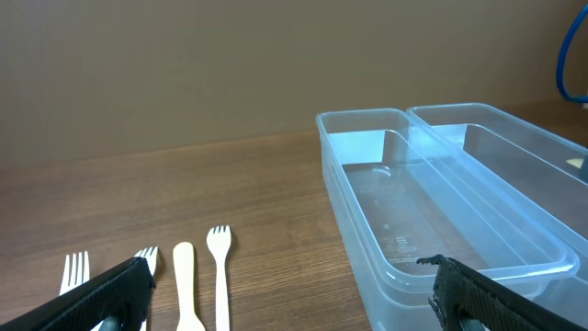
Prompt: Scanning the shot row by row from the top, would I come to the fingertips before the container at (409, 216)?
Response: no

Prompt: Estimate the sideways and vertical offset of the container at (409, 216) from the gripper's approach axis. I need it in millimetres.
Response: right 148 and down 154

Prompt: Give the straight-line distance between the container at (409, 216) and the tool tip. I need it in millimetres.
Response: 325

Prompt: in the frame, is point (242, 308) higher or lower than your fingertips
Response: lower

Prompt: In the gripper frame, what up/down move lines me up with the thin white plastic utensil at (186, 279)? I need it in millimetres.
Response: down 168

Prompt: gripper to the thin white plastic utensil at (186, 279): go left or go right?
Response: left

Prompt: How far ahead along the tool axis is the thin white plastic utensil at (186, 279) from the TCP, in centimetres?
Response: 15.4

